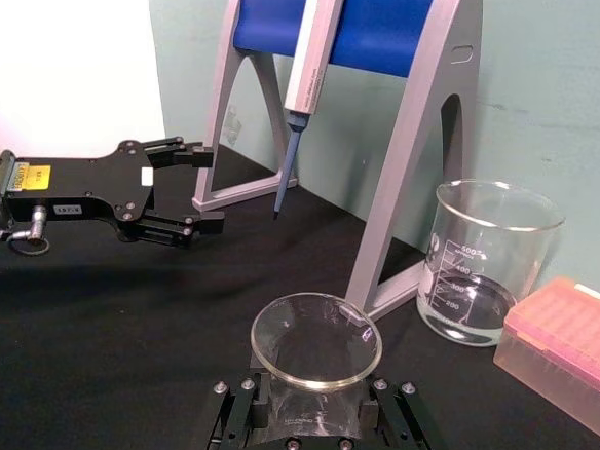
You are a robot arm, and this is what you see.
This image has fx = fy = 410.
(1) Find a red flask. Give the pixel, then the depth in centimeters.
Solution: Not found.
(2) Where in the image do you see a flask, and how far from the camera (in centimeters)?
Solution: (315, 344), 16.4 cm
